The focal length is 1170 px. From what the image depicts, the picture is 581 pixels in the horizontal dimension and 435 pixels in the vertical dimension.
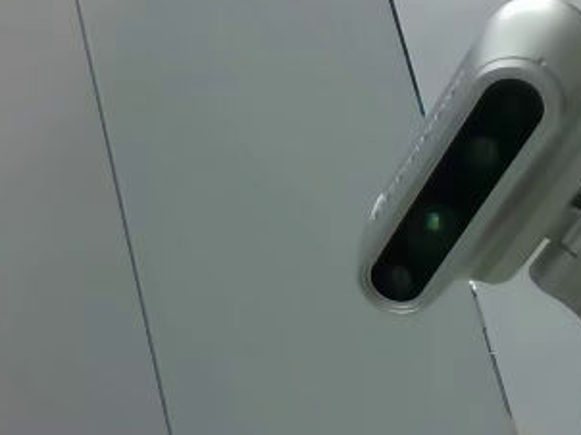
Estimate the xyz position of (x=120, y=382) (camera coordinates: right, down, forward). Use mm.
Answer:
(-89, 87, 609)

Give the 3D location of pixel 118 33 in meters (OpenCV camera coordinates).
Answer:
(-0.105, -0.112, 0.716)

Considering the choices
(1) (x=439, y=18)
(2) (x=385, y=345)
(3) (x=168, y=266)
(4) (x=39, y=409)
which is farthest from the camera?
(1) (x=439, y=18)

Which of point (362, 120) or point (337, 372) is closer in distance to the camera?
point (337, 372)

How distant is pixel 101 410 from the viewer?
0.590 metres

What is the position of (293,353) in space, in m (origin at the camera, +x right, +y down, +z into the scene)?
(0.002, 0.086, 0.742)

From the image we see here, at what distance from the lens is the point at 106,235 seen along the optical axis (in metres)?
0.642

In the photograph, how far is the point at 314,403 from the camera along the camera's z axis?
29.17 inches

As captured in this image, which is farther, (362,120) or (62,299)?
(362,120)

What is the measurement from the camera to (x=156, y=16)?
75.3 cm

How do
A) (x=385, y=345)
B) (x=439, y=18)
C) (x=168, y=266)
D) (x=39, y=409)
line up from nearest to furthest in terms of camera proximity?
(x=39, y=409) → (x=168, y=266) → (x=385, y=345) → (x=439, y=18)

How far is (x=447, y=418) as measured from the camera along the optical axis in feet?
2.851

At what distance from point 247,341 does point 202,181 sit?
104 millimetres

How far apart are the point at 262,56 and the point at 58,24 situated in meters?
0.198

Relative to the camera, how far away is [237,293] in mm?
718

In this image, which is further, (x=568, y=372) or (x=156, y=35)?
(x=568, y=372)

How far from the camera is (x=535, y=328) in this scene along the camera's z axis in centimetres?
94.8

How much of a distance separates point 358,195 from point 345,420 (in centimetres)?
18.8

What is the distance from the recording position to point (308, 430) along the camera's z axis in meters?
0.727

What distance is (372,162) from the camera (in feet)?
2.977

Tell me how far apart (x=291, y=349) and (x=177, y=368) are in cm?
11.2

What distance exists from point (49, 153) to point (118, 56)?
0.339 feet

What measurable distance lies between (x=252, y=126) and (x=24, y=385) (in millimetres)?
300
